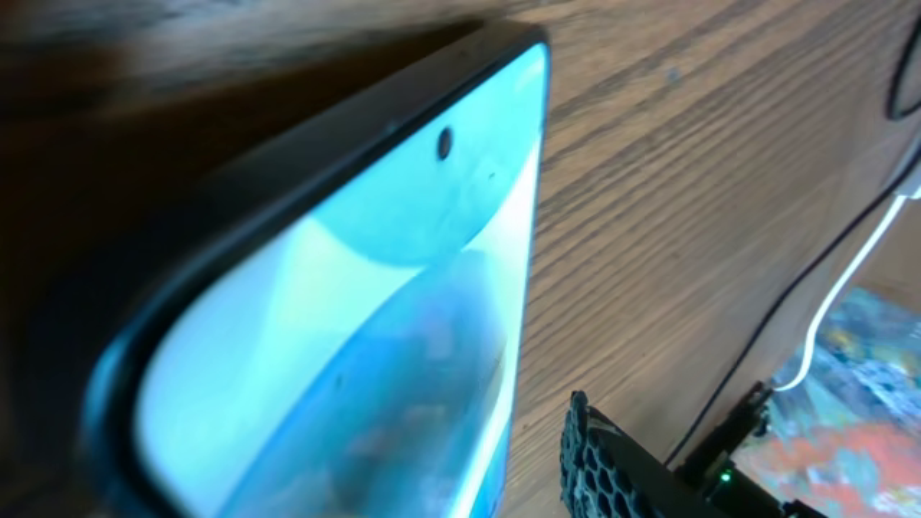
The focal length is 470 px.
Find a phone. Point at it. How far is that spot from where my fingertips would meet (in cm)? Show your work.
Where the fingertips would meet: pixel (457, 425), depth ≈ 9.5 cm
Phone: pixel (308, 325), depth ≈ 5.6 cm
Ahead = object depth - fingertip depth = 5.6 - 9.5 = -3.9 cm
Right of the fingertips ≈ -1.7 cm
Down from the fingertips ≈ -2.6 cm
Distance = sqrt(ahead^2 + right^2 + down^2) = sqrt((-3.9)^2 + (-1.7)^2 + (-2.6)^2) = 5.0 cm
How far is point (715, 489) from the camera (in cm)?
48.2
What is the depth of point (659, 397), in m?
0.276
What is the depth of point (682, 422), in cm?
37.8
